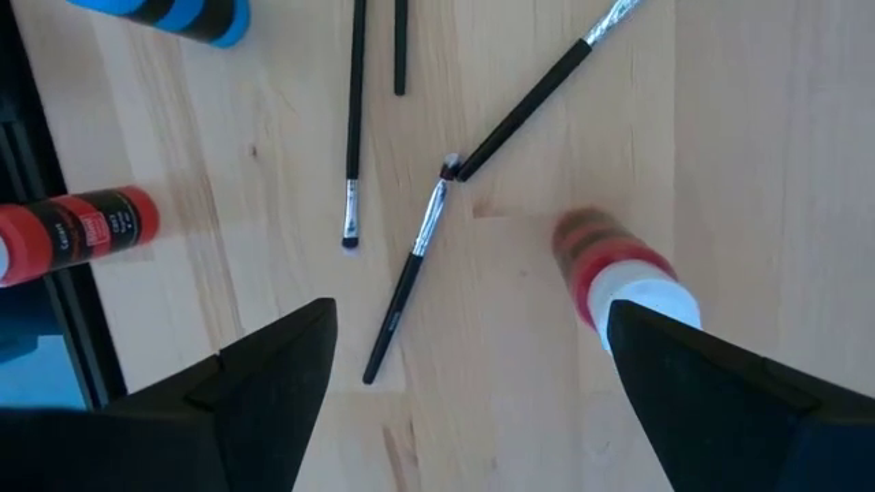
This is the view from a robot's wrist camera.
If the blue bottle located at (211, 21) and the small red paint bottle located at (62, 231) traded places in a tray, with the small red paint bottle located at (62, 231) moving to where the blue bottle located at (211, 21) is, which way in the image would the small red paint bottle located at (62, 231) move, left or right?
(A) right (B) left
(A)
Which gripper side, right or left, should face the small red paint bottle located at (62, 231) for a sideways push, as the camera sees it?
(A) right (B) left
(B)
